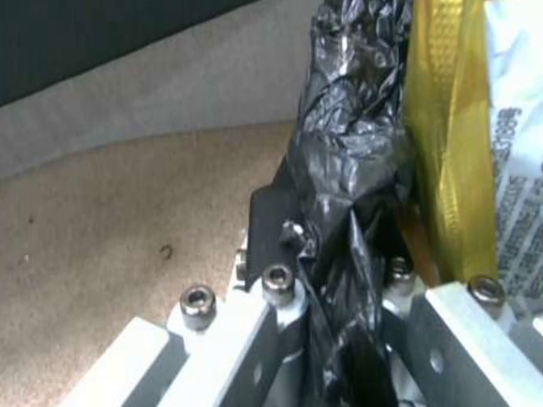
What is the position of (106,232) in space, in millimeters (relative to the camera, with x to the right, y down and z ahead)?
(-224, 29, 521)

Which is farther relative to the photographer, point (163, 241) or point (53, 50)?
point (163, 241)

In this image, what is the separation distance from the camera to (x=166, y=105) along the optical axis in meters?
0.50

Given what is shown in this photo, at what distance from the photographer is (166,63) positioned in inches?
17.17

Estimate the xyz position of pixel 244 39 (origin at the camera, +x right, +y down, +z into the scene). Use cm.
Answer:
(-2.8, -12.9, 40.3)

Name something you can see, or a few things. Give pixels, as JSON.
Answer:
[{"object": "yellow wrapper", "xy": [449, 93]}]

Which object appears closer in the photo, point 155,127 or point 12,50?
point 12,50

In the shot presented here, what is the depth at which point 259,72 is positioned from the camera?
44.4 cm

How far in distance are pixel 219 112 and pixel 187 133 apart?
0.07 meters

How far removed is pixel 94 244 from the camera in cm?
51.7

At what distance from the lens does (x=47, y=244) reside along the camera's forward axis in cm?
52.2

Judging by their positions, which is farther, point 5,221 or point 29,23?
point 5,221

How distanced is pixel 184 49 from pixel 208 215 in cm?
16.4

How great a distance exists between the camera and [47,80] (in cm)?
34.2

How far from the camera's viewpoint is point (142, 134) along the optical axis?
552 millimetres

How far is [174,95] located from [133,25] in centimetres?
14.8

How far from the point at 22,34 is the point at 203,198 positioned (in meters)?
0.26

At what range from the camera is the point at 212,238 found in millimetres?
496
